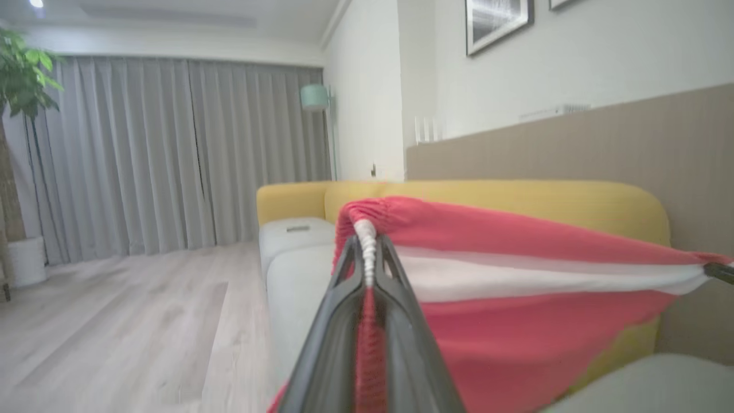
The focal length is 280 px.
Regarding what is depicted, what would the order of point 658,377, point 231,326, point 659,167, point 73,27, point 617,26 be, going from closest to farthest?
1. point 658,377
2. point 659,167
3. point 617,26
4. point 231,326
5. point 73,27

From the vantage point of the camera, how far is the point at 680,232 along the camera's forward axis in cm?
63.8

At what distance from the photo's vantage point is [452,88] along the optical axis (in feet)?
5.773

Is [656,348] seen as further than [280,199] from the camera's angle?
No

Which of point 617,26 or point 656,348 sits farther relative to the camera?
point 617,26

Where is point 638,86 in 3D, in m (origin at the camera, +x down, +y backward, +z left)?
(-0.449, -0.897, -0.915)

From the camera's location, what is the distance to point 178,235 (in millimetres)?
3092

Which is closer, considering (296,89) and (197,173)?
(197,173)

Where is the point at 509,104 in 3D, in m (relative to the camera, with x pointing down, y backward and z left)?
(-0.577, -1.388, -0.713)

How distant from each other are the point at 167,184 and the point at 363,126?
2255mm

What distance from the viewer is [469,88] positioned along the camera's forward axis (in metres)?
1.622

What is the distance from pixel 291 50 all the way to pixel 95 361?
341.0 cm

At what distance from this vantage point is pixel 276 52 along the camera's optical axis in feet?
10.631

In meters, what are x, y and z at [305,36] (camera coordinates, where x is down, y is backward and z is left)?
(-2.130, -3.226, 0.714)

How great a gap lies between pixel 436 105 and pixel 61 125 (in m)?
3.546

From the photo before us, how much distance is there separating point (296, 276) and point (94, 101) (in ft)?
10.685

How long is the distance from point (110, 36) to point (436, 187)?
3.617 metres

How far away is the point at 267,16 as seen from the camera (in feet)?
9.214

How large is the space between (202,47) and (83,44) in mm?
1084

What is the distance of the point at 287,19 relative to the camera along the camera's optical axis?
286.2 cm

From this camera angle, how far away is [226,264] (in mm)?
2472

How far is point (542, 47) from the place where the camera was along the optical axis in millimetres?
1191

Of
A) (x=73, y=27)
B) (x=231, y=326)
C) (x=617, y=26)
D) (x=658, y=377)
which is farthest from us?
(x=73, y=27)
